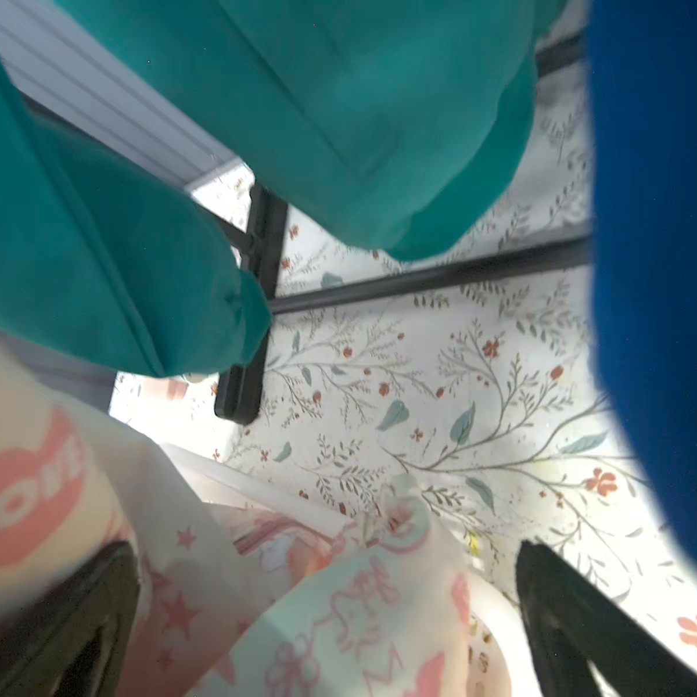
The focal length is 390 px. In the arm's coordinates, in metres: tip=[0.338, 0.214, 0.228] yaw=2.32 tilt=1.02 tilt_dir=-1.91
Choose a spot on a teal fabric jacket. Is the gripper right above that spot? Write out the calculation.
Teal fabric jacket: at (85, 257)
Where the gripper would land: (537, 537)
Gap right in the picture ≈ -0.066 m
Gap up in the picture ≈ 0.083 m
Picture right, in the arm's axes = (cos(yaw), sin(yaw)) = (cos(2.32), sin(2.32)) = (-0.681, 0.732)
Picture up, in the arm's axes = (-sin(yaw), cos(yaw)) = (-0.732, -0.681)
Move = gap right × picture right + gap up × picture up = -0.066 × (-0.681, 0.732) + 0.083 × (-0.732, -0.681) = (-0.016, -0.105) m
Target = tip + move = (0.338, 0.214) + (-0.016, -0.105) = (0.322, 0.109) m
Length of the move = √((-0.016)² + (-0.105)²) = 0.106 m
Lined up (within 0.02 m)? 0.106 ≥ 0.02, so no
